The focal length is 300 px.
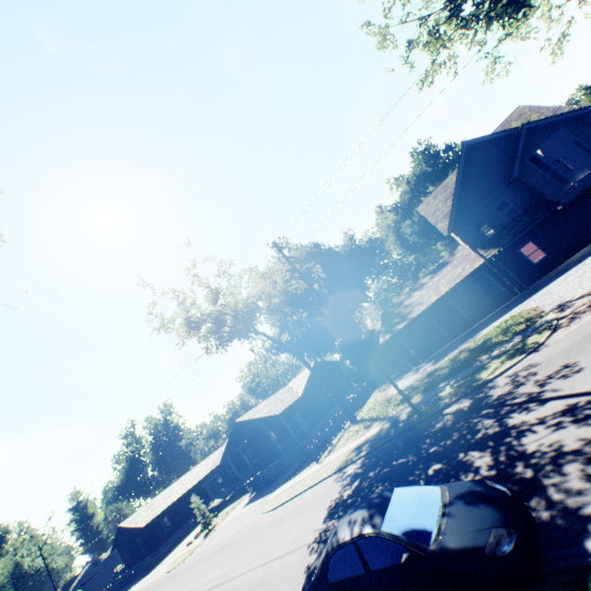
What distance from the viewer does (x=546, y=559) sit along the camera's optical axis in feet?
15.5

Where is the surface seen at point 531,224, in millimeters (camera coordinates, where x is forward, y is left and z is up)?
(20656, -16493, 4938)

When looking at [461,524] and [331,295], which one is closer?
[461,524]

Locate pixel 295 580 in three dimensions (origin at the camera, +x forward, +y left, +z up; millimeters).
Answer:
(9641, 15, -9294)

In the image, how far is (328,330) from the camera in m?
50.7

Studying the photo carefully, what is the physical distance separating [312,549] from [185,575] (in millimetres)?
16852

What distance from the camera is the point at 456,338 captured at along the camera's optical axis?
970 inches

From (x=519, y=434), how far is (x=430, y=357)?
1845 centimetres

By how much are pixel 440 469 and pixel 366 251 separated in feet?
167

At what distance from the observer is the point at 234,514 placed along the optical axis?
27656 millimetres

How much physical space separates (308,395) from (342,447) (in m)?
13.7

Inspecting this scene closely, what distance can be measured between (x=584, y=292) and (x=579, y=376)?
300 inches

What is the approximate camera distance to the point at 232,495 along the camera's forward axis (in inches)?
1601

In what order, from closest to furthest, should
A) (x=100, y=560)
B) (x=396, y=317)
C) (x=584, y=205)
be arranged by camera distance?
(x=584, y=205) → (x=396, y=317) → (x=100, y=560)

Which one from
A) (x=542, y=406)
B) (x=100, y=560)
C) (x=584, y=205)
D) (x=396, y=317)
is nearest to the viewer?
(x=542, y=406)

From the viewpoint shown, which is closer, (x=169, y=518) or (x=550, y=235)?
(x=550, y=235)

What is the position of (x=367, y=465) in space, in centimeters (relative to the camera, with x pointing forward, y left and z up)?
(1388, -340, -800)

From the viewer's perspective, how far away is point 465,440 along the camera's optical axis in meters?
9.53

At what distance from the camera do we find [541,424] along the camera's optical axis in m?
7.58

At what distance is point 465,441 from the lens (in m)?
9.48

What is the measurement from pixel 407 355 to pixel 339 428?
9289 millimetres

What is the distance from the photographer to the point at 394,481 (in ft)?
34.8

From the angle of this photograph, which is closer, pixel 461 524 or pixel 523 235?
pixel 461 524
